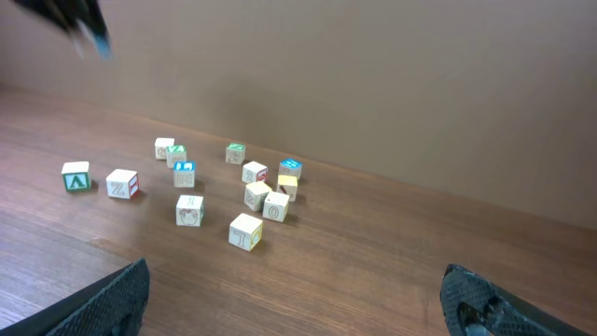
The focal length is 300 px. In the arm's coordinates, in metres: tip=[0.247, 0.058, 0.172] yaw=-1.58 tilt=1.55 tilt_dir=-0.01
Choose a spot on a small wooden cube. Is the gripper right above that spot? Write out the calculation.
Small wooden cube: pixel (189, 205)
Going straight down, the gripper lands: below the image
Error right in the image ≈ -0.115 m
Error up in the image ≈ 0.253 m
Image right, in the arm's axes = (cos(yaw), sin(yaw)) = (cos(-1.58), sin(-1.58)) = (-0.009, -1.000)
Image up, in the arm's axes = (-sin(yaw), cos(yaw)) = (1.000, -0.009)
Move = error right × image right + error up × image up = -0.115 × (-0.009, -1.000) + 0.253 × (1.000, -0.009) = (0.254, 0.113) m
New position = tip + move = (0.247, 0.058) + (0.254, 0.113) = (0.501, 0.171) m
Length of the move = √(0.254² + 0.113²) = 0.278 m
Lined up (within 0.02 m)? 0.278 ≥ 0.02, so no
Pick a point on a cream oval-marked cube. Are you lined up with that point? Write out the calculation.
Cream oval-marked cube: pixel (245, 233)
Going straight down, the gripper lands: below the image
Error right in the image ≈ -0.038 m
Error up in the image ≈ 0.217 m
Image right, in the arm's axes = (cos(yaw), sin(yaw)) = (cos(-1.58), sin(-1.58)) = (-0.009, -1.000)
Image up, in the arm's axes = (-sin(yaw), cos(yaw)) = (1.000, -0.009)
Move = error right × image right + error up × image up = -0.038 × (-0.009, -1.000) + 0.217 × (1.000, -0.009) = (0.217, 0.036) m
New position = tip + move = (0.247, 0.058) + (0.217, 0.036) = (0.464, 0.094) m
Length of the move = √(0.217² + 0.036²) = 0.220 m
Lined up (within 0.02 m)? 0.220 ≥ 0.02, so no
